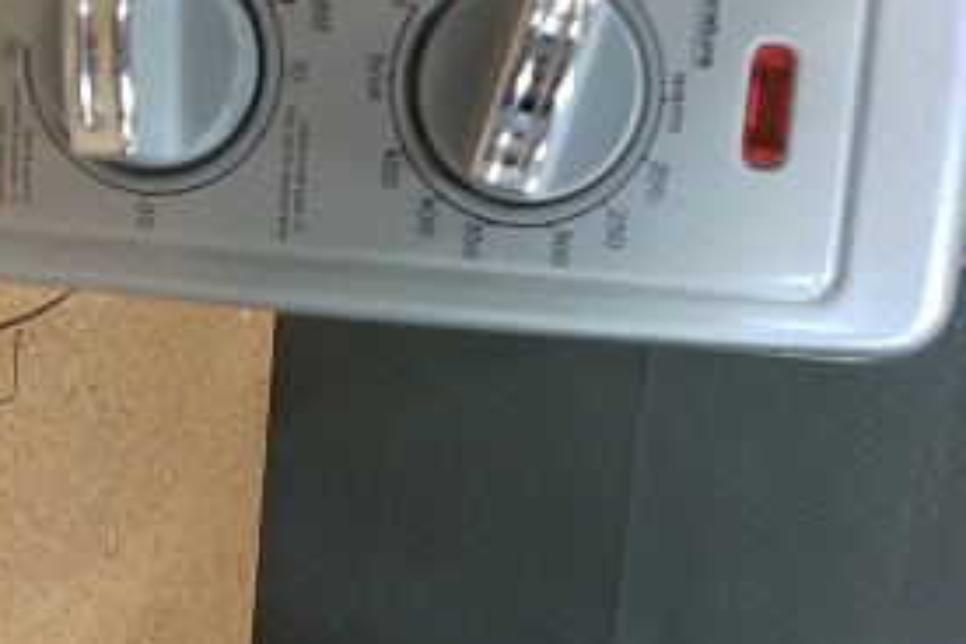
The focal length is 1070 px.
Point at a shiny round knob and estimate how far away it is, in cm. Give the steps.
Location: (533, 68)
Endpoints: (425, 125), (643, 48)
Size in the image = sqrt((643 - 425)^2 + (125 - 48)^2) = 231 px
Actual size ≈ 3.5 cm
Depth = focal length * actual size / size in the image = 1070 * 3.5 / 231 = 16.2 cm
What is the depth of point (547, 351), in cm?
52.9
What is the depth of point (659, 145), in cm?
17.2
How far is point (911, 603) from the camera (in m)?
0.495
